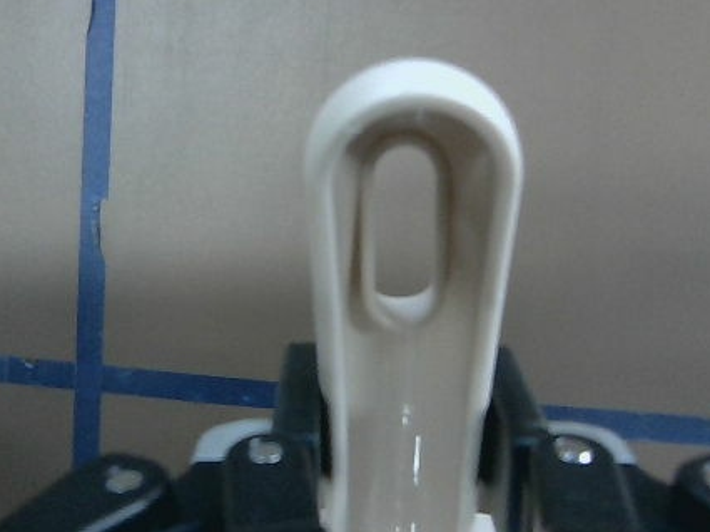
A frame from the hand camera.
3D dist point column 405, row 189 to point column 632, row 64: 0.087 metres
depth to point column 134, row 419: 0.282 metres
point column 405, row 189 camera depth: 0.266 metres
